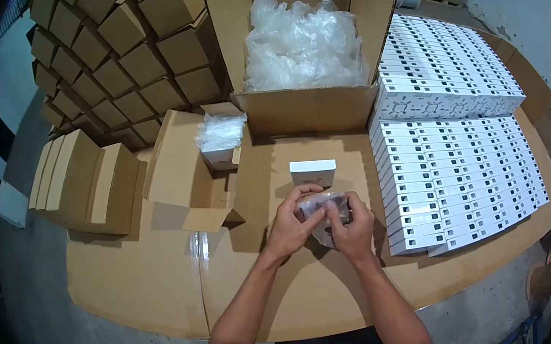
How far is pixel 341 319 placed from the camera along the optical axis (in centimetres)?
34.6

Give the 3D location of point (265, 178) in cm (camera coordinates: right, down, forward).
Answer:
(-2.3, 1.4, 50.1)

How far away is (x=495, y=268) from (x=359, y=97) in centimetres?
55.1

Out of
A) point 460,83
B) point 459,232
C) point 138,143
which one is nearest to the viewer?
point 459,232

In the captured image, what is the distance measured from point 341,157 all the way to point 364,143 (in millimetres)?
73

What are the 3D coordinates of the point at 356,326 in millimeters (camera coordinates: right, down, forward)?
(136, 298, 339)

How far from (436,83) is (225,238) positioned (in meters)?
0.559

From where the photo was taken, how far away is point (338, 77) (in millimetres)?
462

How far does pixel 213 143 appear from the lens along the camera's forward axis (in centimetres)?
43.0

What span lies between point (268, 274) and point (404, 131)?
15.39 inches

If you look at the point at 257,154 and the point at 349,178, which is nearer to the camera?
the point at 349,178

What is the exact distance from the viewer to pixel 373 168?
48.0 cm

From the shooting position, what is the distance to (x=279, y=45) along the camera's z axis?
470mm

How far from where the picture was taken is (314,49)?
1.520 feet

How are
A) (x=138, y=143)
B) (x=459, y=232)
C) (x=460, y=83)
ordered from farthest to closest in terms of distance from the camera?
(x=138, y=143)
(x=460, y=83)
(x=459, y=232)

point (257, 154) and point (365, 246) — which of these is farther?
point (257, 154)

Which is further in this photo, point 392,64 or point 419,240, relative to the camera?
point 392,64

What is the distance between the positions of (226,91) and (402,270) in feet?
1.709

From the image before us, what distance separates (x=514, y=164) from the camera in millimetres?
333

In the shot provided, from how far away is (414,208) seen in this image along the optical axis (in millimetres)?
351

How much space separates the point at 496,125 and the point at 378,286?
53.7 cm

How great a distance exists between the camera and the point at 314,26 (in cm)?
43.6

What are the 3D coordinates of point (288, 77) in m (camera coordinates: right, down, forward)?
(0.022, -0.202, 0.457)
